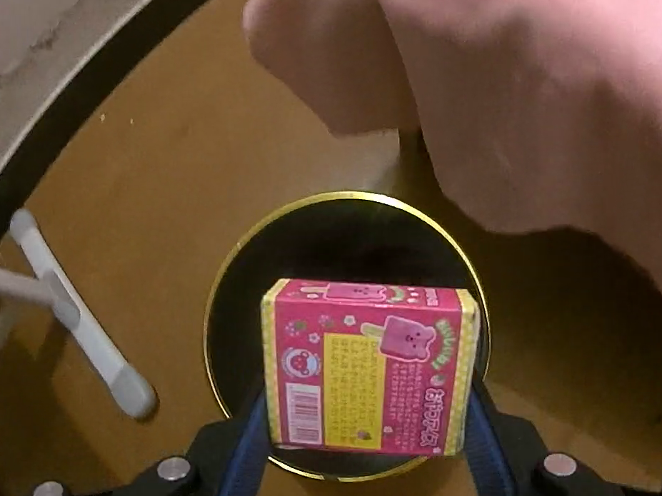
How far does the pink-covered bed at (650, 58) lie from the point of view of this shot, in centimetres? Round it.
16 cm
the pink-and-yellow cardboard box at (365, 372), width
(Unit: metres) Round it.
0.05 m
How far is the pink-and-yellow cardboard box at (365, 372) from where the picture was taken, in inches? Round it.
4 in
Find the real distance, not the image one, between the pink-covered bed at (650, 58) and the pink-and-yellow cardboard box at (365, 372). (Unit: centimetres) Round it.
20 cm
